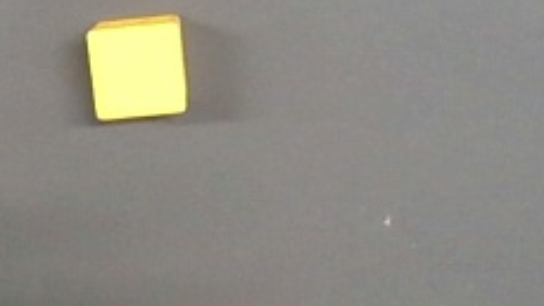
(1) How wide must the gripper open to fit around the small bright yellow cube block (mm)? A rough figure will do. Reply in plain English.
Solution: 51 mm, roughly.
